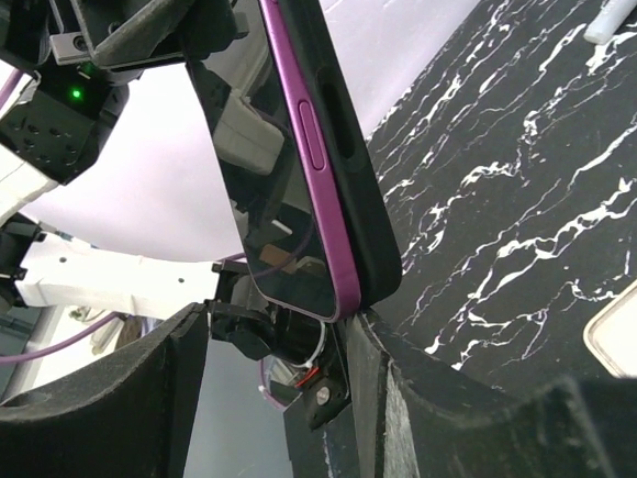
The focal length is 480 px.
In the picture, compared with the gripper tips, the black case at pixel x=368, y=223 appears higher.
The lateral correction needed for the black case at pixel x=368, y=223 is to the right.
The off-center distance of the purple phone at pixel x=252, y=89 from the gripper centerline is 5 millimetres to the left.
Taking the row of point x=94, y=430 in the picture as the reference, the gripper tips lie above it.
